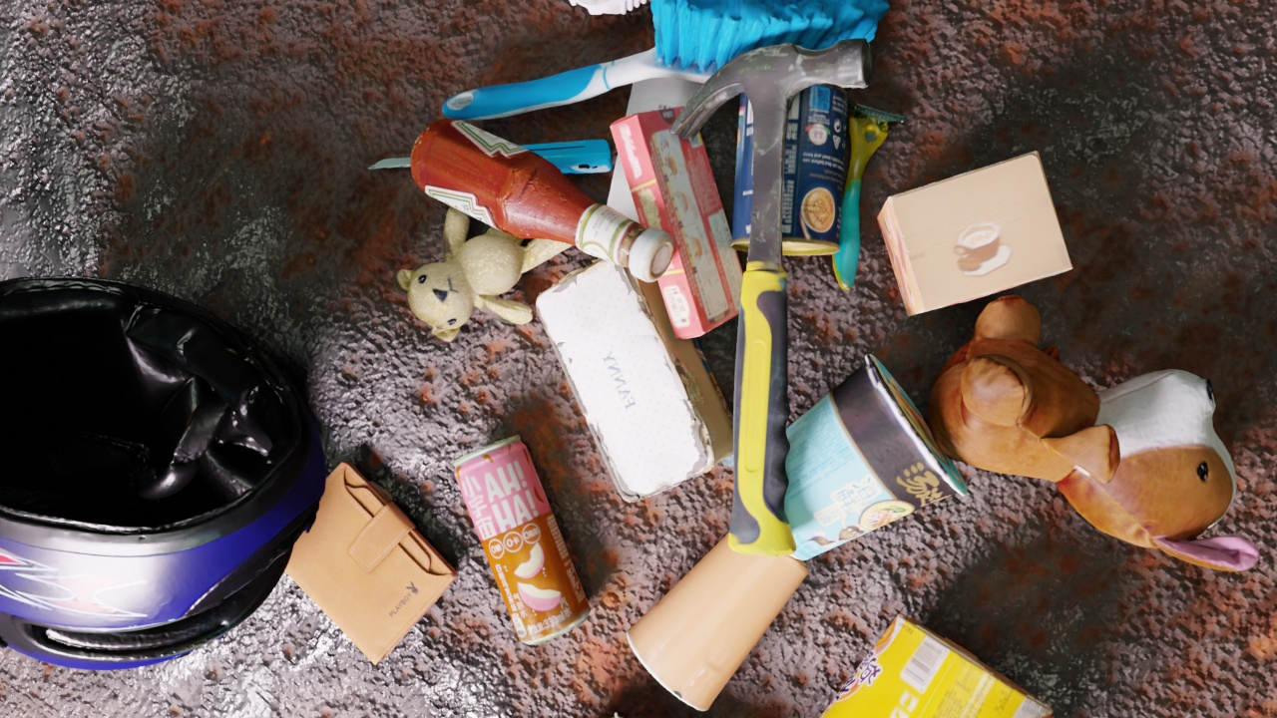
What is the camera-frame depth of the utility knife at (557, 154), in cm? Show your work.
Opposite edges: (369, 169), (611, 154)
Actual span across the view ≈ 18.6 cm
Span in pixels = √((611 - 369)² + (169 - 154)²) = 242 px
Focal length ≈ 920 px
Distance from the camera = focal length × actual span / span in pixels = 920 × 18.6 / 242 = 70.7 cm
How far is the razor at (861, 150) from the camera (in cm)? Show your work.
Opposite edges: (892, 113), (840, 287)
Actual span across the view ≈ 12.9 cm
Span in pixels = √((892 - 840)² + (287 - 113)²) = 182 px
Distance from the camera = focal length × actual span / span in pixels = 920 × 12.9 / 182 = 65.2 cm
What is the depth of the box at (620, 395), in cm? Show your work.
Opposite edges: (589, 266), (686, 481)
Actual span across the view ≈ 17.0 cm
Span in pixels = √((686 - 589)² + (481 - 266)²) = 236 px
Distance from the camera = focal length × actual span / span in pixels = 920 × 17.0 / 236 = 66.3 cm
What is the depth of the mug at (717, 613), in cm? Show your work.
Opposite edges: (788, 556), (681, 701)
Actual span across the view ≈ 12.9 cm
Span in pixels = √((788 - 681)² + (701 - 556)²) = 180 px
Distance from the camera = focal length × actual span / span in pixels = 920 × 12.9 / 180 = 65.9 cm
